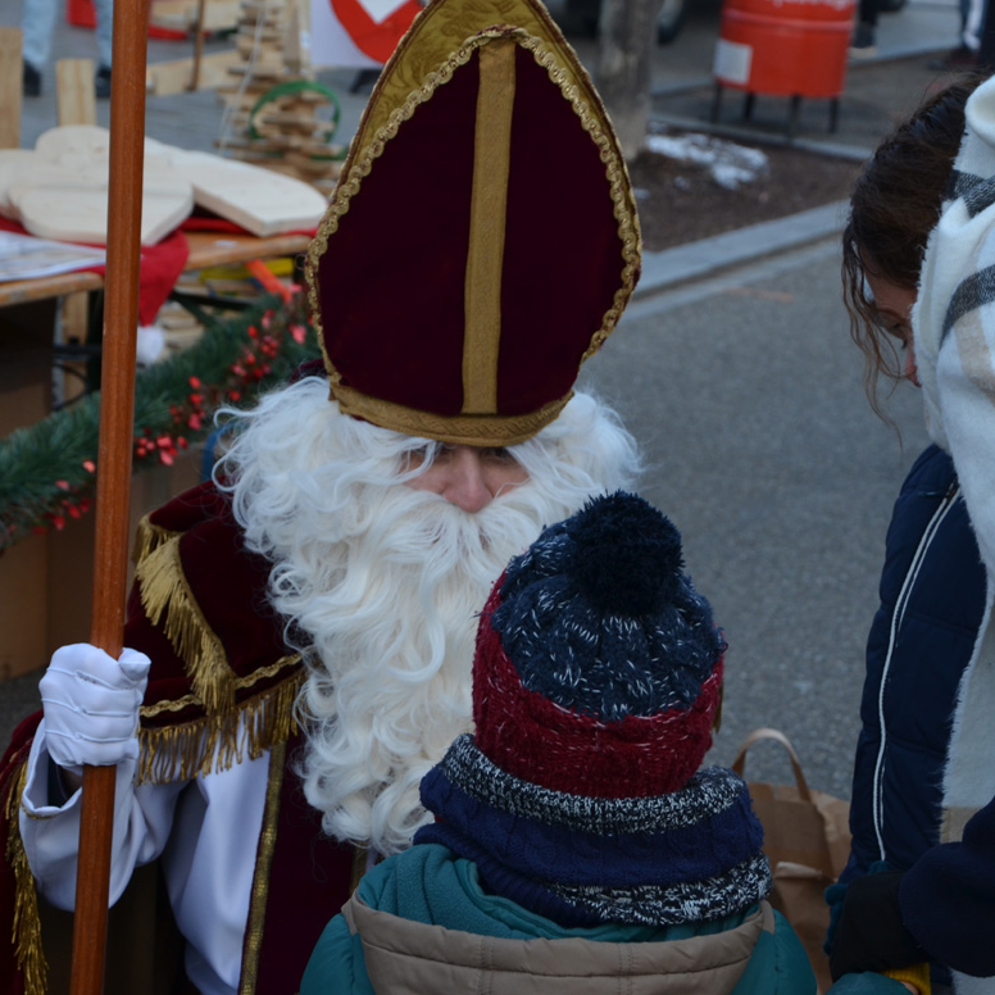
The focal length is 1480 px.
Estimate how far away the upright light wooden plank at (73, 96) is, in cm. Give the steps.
Edges: (74, 58), (76, 124)
True size: about 19.7 cm
Apparent size = sqrt((76 - 74)^2 + (124 - 58)^2) = 66 px
Distance from the camera = focal length * true size / apparent size = 1480 * 19.7 / 66 = 441.8 cm
